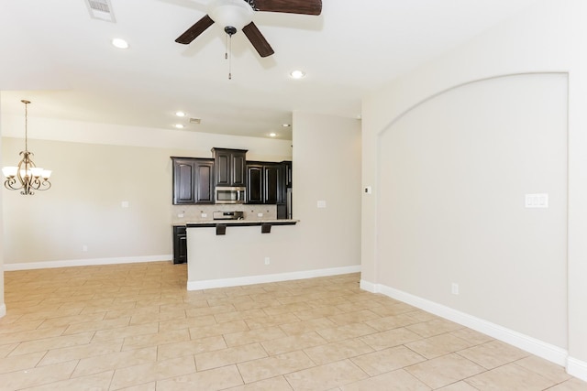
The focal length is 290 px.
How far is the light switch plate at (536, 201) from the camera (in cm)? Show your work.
Edges: (524, 200), (548, 200)
Physical size ≈ 20.2 cm
Size in the image = 548 − 524 = 24 px
Depth = focal length × physical size / size in the image = 290 × 20.2 / 24 = 244.1 cm
